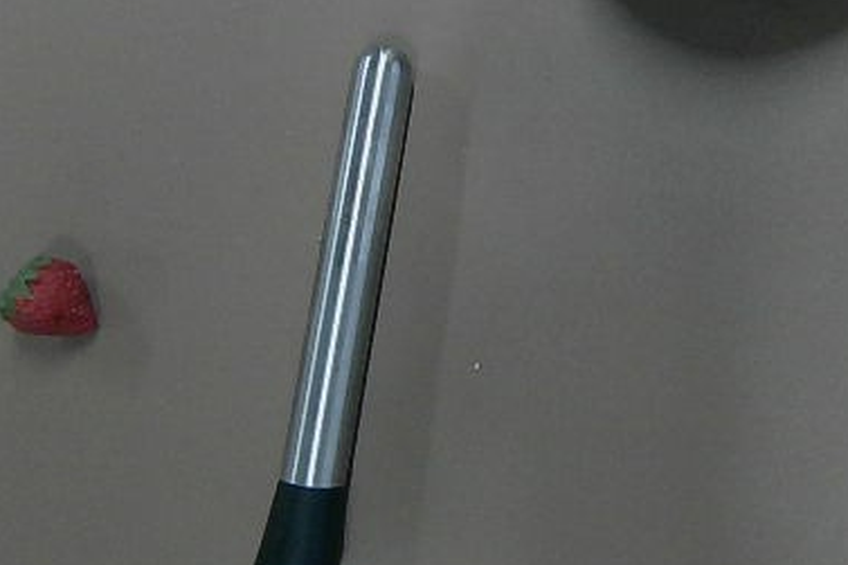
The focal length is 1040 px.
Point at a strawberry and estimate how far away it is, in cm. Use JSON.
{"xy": [48, 298], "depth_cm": 41.2}
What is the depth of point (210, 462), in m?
0.419
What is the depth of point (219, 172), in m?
0.437
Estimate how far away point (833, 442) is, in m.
0.386
